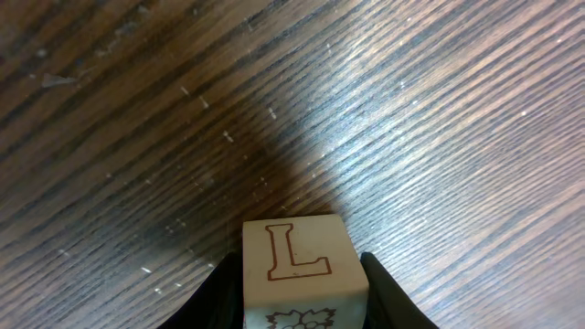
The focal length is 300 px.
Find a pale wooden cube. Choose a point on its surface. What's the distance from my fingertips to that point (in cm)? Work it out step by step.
Where the fingertips would meet: at (290, 270), depth ~ 9.5 cm
Pale wooden cube: at (305, 280), depth ~ 7.6 cm
Ahead = object depth - fingertip depth = 7.6 - 9.5 = -1.9 cm
Right of the fingertips ~ 0.4 cm
Down from the fingertips ~ -0.4 cm
Total distance = sqrt(ahead**2 + right**2 + down**2) = sqrt((-1.9)**2 + 0.4**2 + (-0.4)**2) = 2.0 cm
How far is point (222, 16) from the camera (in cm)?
6.2
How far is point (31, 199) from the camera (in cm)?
7.4
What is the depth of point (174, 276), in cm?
9.8
